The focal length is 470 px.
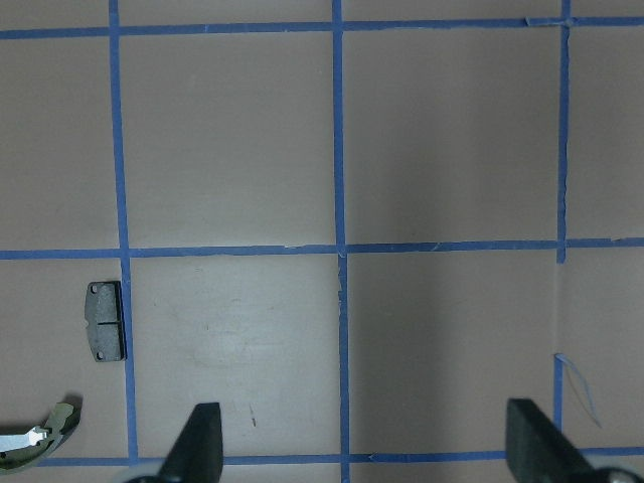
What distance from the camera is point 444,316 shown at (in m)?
0.518

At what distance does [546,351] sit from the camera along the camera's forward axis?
520 mm

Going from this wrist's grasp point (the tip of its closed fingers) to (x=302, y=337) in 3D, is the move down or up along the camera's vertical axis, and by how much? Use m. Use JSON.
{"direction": "down", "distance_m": 0.048}

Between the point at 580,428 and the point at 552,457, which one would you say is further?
the point at 580,428

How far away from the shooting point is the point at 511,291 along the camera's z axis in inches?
20.33

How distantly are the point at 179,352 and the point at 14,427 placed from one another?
20.8cm

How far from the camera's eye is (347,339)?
52.0 centimetres

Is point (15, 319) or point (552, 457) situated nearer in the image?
point (552, 457)

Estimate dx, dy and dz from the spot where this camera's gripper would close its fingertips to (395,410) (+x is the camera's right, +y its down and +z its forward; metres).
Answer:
(0.068, 0.130, 0.365)

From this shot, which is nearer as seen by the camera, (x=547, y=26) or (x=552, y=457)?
(x=552, y=457)

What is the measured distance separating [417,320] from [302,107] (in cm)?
26.5

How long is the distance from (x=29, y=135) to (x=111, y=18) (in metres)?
0.154

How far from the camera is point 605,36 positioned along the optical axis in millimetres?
498

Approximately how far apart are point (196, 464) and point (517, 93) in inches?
19.80

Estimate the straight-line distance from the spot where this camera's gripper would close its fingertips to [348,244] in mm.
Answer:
358

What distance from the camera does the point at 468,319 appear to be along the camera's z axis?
0.518 m

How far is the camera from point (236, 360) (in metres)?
0.522

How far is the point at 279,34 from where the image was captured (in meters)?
0.499

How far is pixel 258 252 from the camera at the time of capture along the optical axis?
1.686 ft

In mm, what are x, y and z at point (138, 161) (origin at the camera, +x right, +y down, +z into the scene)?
(-202, -89, 507)

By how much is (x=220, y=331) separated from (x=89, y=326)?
14.3 centimetres

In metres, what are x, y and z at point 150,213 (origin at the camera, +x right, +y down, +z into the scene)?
(-0.191, -0.032, 0.511)

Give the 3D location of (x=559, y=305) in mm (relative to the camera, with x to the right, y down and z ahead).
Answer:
(261, 69, 517)

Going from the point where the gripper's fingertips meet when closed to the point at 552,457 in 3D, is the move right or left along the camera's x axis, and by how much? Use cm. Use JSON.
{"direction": "right", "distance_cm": 4.4}

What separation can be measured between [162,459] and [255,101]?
414mm
